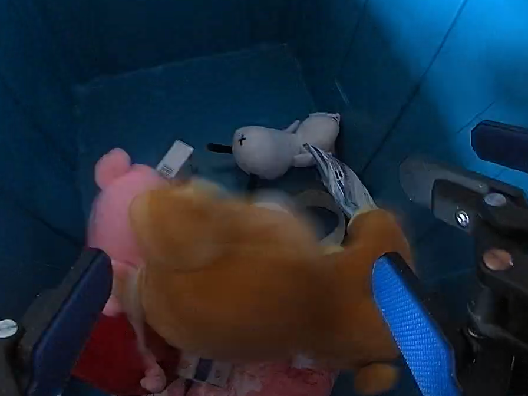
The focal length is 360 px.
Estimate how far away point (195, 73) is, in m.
0.47
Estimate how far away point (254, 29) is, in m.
0.47
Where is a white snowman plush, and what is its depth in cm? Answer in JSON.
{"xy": [261, 151], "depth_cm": 36.8}
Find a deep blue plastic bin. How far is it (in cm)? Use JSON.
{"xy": [140, 5], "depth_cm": 39.2}
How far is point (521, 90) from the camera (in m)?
0.16
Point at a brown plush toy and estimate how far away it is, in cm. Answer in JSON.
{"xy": [238, 281], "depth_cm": 14.4}
